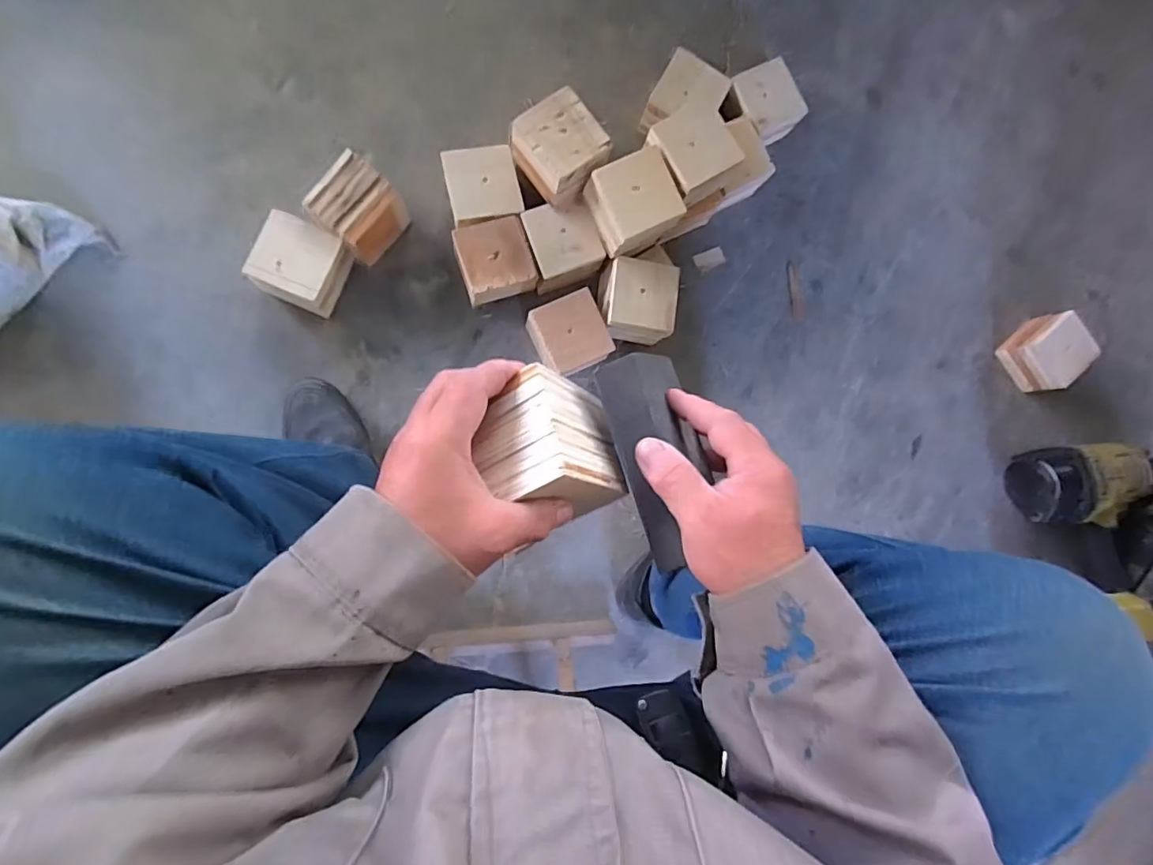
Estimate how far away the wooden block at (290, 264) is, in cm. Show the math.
Edge pixels: (254, 241), (344, 285)
True size ≈ 13.0 cm
Size in the image = √((344 - 254)² + (285 - 241)²) = 100 px
Focal length ≈ 540 px
Depth = focal length × true size / size in the image = 540 × 13.0 / 100 = 70.2 cm
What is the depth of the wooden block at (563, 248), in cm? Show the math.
Edge pixels: (546, 204), (571, 285)
True size ≈ 11.8 cm
Size in the image = √((571 - 546)² + (285 - 204)²) = 85 px
Depth = focal length × true size / size in the image = 540 × 11.8 / 85 = 75.0 cm
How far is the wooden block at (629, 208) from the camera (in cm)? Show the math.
Edge pixels: (612, 161), (651, 245)
True size ≈ 12.0 cm
Size in the image = √((651 - 612)² + (245 - 161)²) = 93 px
Depth = focal length × true size / size in the image = 540 × 12.0 / 93 = 69.7 cm
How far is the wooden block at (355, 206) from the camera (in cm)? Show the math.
Edge pixels: (322, 176), (396, 242)
True size ≈ 13.0 cm
Size in the image = √((396 - 322)² + (242 - 176)²) = 99 px
Depth = focal length × true size / size in the image = 540 × 13.0 / 99 = 70.9 cm
